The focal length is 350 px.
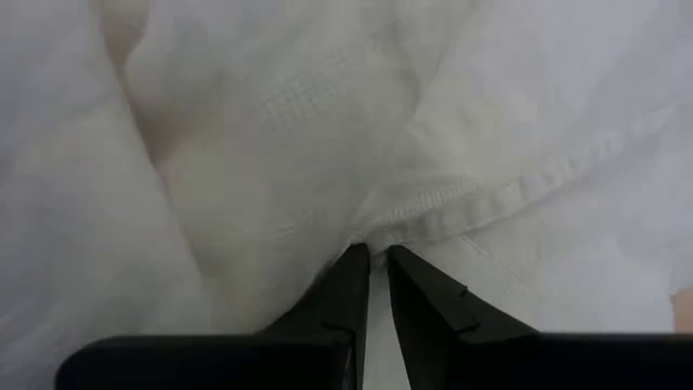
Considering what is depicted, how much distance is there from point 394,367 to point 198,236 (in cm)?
7.5

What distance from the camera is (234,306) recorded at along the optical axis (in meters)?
0.10

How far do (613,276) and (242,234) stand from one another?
0.15 metres

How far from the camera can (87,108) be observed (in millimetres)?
91

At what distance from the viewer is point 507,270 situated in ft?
0.42

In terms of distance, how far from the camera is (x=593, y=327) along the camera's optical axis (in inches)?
5.60

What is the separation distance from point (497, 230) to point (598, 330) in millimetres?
68

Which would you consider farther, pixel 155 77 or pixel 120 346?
pixel 155 77

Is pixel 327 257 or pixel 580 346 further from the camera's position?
pixel 327 257

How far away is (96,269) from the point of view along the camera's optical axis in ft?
0.30

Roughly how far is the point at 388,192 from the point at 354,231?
1.7 centimetres

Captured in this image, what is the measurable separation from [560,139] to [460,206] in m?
0.05

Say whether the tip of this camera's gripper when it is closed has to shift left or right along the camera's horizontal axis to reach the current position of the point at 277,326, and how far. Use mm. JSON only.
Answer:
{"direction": "left", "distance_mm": 22}

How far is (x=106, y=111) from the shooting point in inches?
3.66

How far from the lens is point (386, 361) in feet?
0.37

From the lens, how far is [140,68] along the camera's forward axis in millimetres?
93

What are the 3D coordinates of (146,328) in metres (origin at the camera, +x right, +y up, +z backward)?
(-0.056, -0.036, -0.096)

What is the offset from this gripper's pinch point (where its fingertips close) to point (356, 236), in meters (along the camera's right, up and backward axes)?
(-0.008, 0.007, -0.003)

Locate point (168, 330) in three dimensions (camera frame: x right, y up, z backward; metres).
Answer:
(-0.051, -0.037, -0.098)

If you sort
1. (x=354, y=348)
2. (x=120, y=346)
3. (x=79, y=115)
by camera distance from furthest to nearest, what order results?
(x=79, y=115), (x=354, y=348), (x=120, y=346)

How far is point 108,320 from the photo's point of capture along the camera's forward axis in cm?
9.4

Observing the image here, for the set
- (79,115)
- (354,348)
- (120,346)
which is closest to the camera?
(120,346)

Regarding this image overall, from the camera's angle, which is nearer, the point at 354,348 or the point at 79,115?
the point at 354,348

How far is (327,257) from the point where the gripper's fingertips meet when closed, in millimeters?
17

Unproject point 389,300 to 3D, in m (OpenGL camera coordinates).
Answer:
(0.013, -0.033, -0.115)

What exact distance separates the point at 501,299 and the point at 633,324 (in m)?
0.07

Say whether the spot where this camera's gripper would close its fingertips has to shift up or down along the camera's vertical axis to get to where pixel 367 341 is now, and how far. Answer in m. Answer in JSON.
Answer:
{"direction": "down", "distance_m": 0.027}
